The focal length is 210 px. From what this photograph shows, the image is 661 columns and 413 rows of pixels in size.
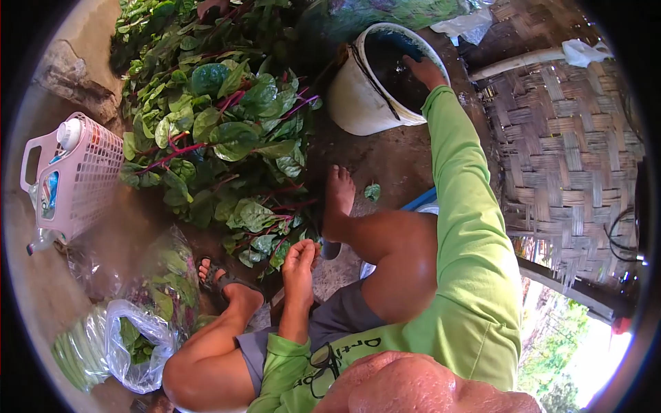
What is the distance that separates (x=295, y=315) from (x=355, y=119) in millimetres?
554

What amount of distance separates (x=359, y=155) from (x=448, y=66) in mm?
953

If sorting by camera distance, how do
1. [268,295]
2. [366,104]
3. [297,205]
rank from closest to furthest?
[366,104] < [297,205] < [268,295]

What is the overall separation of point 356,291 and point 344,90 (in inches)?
21.23

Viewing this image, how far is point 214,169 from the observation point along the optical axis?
44.6cm

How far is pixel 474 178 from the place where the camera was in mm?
240

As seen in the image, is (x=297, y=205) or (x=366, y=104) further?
(x=297, y=205)

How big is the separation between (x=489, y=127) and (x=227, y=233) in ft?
5.178

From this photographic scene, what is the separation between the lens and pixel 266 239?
652 millimetres

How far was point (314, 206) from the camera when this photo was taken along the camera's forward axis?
2.155ft

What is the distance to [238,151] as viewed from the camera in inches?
15.74

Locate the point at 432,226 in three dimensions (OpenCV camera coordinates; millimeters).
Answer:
(159, 25, 303)

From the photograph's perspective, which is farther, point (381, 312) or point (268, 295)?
point (268, 295)

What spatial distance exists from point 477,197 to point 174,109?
58.9 centimetres

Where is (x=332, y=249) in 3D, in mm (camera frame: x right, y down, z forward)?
(6, 133, 717)

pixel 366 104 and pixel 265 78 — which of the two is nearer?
pixel 265 78

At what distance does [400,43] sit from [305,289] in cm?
73.6

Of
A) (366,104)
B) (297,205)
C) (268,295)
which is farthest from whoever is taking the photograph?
(268,295)

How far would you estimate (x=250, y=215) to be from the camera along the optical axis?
0.568 m

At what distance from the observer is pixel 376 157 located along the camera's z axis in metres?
0.754

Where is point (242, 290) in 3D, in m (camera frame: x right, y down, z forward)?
(-0.283, 0.258, 0.604)

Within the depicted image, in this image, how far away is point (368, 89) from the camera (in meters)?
0.426

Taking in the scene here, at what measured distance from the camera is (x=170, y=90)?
1.140 feet
